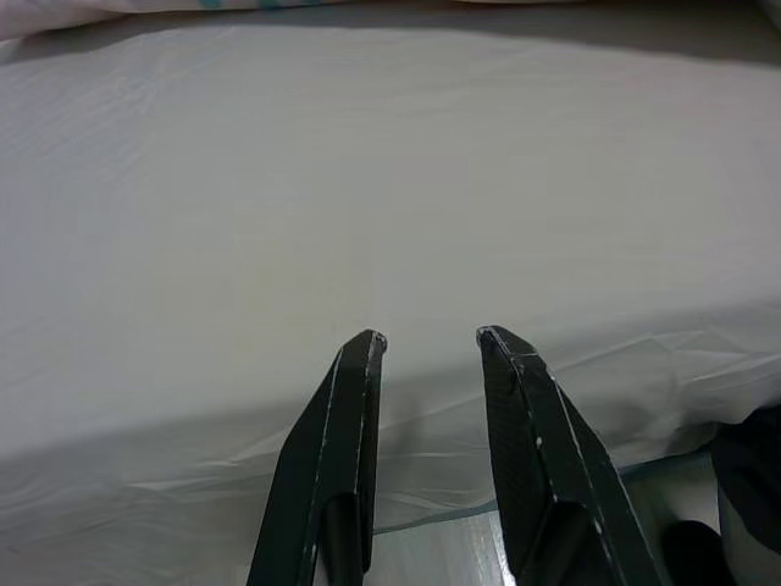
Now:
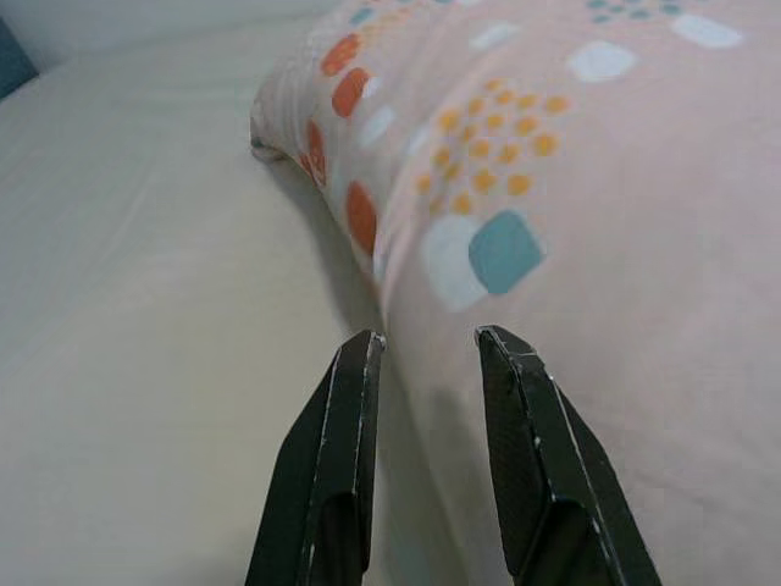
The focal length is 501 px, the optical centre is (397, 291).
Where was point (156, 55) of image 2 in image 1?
out of view
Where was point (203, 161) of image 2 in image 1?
out of view
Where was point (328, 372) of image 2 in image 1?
on the gripper
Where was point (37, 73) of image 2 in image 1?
out of view
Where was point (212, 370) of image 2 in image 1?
out of view
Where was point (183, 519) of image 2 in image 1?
out of view
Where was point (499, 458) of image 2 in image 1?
on the gripper
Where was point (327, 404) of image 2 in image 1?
on the gripper
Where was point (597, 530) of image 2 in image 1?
on the gripper
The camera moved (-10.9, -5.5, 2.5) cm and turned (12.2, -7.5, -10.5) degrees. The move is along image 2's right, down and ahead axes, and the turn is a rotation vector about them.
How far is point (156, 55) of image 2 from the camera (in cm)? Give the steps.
In image 1: out of view, so can't triangulate
Estimated depth ≈ 82.3 cm
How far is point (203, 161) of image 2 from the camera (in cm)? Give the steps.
In image 1: out of view, so can't triangulate
Estimated depth ≈ 52.4 cm
